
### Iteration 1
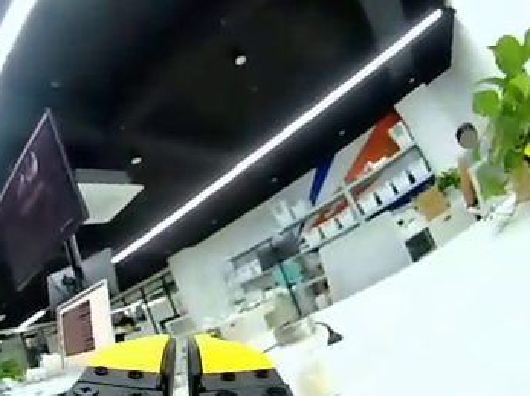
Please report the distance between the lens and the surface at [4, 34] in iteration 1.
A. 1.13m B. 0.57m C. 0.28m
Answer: A
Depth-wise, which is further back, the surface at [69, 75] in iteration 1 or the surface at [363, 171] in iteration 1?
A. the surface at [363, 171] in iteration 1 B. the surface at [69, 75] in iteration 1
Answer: A

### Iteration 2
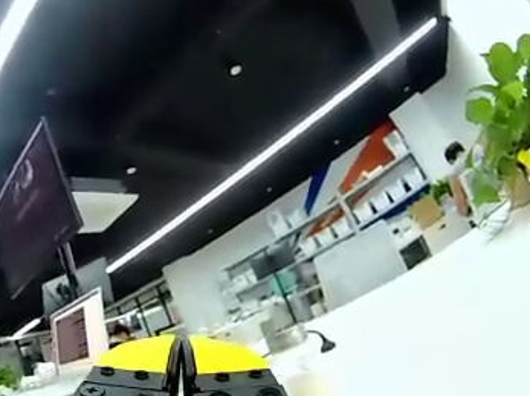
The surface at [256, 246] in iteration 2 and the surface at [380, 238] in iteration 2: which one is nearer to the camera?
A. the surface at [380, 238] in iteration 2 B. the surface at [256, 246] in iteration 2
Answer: A
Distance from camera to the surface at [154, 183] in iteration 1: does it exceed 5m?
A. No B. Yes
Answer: A

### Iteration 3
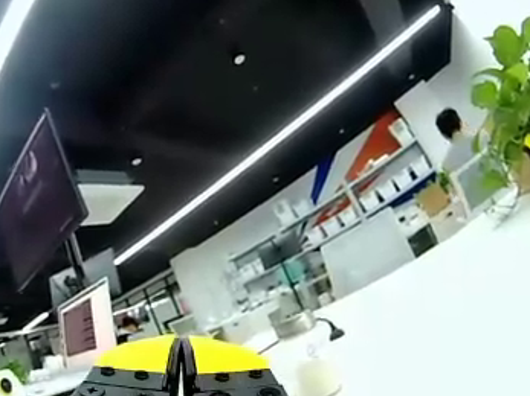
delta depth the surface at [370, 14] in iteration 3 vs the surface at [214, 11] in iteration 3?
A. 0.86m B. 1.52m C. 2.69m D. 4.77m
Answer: A
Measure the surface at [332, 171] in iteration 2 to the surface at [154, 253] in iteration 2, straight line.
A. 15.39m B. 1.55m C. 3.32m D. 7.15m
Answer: C
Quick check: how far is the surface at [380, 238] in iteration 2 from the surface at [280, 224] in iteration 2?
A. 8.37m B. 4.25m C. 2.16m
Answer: B
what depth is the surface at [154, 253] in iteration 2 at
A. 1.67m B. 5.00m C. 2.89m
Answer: B
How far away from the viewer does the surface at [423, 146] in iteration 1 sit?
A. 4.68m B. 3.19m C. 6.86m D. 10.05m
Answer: A
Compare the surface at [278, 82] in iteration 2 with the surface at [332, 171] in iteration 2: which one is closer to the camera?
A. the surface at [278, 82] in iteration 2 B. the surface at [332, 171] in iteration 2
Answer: A
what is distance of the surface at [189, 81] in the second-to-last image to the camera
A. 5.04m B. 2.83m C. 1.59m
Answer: B
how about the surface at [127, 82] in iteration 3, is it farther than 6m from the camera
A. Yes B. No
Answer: B
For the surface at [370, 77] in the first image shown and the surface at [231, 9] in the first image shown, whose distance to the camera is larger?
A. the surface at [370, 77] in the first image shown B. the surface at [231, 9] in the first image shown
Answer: A
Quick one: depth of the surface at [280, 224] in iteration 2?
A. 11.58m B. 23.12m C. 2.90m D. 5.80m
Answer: D
